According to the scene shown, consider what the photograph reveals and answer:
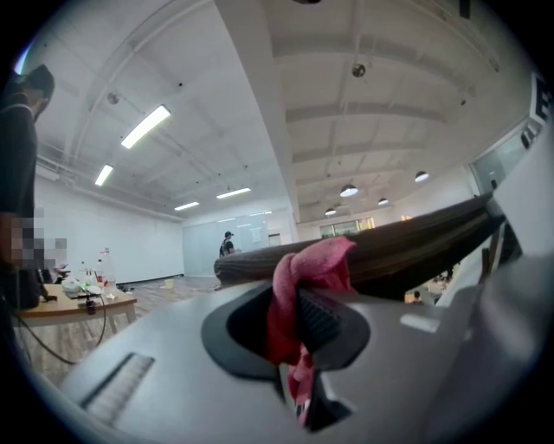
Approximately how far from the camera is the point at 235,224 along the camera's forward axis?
4865mm

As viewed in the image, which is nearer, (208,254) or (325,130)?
(325,130)

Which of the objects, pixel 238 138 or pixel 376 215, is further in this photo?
pixel 376 215

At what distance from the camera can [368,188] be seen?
20.825ft

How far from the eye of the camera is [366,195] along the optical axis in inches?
251.20

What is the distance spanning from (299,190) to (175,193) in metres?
5.488

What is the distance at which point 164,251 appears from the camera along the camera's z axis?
4.269 metres

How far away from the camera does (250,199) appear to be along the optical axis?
5.141 meters

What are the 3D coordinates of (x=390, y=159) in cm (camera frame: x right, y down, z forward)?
(462.2, -230.4, 411.1)

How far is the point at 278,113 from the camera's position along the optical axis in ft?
3.246

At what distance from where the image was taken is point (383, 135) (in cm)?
309.0

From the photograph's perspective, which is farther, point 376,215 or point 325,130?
point 376,215

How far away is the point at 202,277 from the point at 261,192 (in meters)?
4.161

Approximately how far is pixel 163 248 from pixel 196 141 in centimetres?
446.6

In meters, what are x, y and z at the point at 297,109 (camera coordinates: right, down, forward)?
(0.415, -2.309, 2.375)

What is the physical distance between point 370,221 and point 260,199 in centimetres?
575.4

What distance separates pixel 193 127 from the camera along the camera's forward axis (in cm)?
223.2
